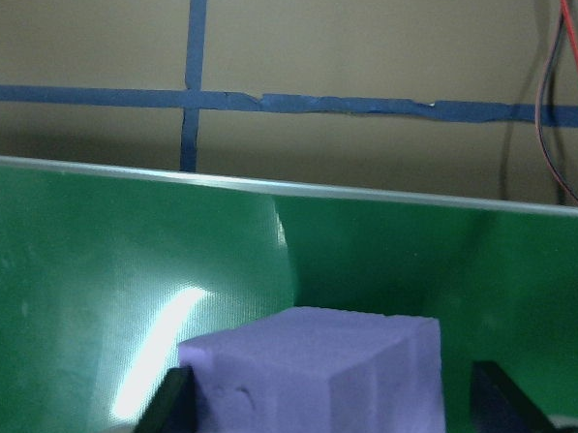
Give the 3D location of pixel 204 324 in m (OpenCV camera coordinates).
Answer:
(-0.034, 0.044, 0.182)

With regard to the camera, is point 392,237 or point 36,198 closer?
point 392,237

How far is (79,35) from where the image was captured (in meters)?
0.263

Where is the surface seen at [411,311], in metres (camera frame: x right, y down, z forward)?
(0.045, 0.035, 0.164)

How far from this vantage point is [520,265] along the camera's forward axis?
153mm

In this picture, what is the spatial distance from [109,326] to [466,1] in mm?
217

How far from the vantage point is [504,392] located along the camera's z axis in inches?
4.84

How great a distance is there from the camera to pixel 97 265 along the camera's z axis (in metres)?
0.187

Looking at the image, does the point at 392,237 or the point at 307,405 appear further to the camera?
the point at 392,237

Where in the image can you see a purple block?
(315, 366)

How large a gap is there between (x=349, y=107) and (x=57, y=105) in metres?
0.175

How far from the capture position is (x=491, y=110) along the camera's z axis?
20.8 centimetres

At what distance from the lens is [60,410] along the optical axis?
0.196m

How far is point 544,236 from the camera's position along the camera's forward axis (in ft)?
0.492

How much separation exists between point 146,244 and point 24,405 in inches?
3.66

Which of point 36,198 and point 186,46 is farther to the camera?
point 186,46

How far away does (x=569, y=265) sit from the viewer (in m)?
0.149

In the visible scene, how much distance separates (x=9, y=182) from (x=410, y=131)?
182mm
